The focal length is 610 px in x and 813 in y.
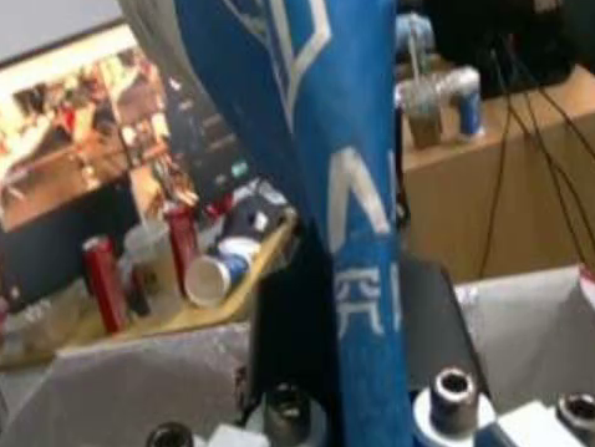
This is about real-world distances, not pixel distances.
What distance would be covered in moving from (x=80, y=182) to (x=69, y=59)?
7.60 inches

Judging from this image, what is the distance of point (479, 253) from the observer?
4.637 feet

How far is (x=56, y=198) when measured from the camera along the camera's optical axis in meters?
1.21

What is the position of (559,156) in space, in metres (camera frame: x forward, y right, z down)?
(1.362, 0.589, -0.113)

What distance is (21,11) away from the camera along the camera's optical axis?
3320 mm

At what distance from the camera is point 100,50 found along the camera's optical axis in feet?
4.13

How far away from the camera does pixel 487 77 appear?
5.202 ft

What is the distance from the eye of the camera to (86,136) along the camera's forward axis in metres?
1.24

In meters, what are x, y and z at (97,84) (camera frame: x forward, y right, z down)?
(1.253, -0.417, -0.218)

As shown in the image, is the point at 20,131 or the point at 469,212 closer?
the point at 20,131

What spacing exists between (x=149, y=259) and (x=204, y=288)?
123 millimetres

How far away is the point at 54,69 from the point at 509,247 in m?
1.04

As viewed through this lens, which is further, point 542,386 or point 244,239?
point 244,239

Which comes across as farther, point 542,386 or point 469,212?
point 469,212

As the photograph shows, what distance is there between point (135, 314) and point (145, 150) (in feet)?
0.87

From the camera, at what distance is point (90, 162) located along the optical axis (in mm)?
1242

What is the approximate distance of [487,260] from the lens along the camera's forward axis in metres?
1.41
